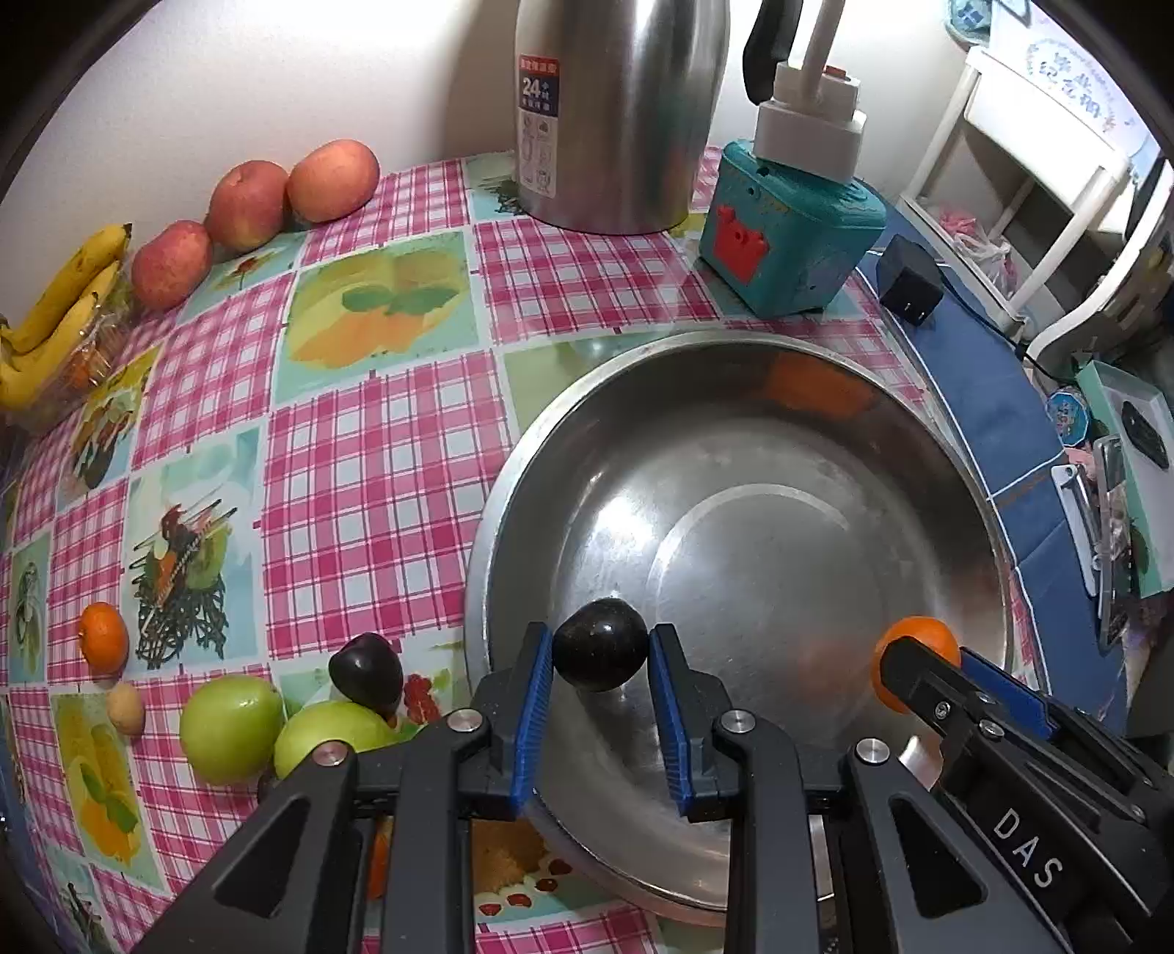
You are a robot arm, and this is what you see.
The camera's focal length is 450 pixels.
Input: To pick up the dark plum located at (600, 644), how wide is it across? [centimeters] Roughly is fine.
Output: about 3 cm
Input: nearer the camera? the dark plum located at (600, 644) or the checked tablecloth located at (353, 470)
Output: the dark plum
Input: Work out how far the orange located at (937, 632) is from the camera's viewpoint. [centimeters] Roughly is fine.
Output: about 12 cm
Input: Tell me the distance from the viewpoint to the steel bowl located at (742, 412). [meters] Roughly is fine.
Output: about 0.19 m
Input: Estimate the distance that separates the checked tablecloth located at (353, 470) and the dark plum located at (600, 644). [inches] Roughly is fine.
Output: about 5 in
